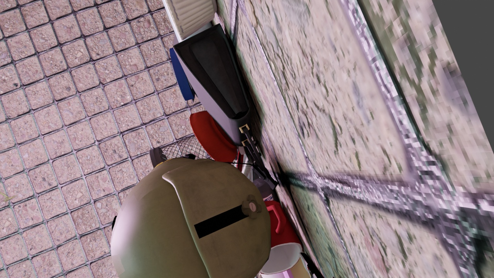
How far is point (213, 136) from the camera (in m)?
0.647
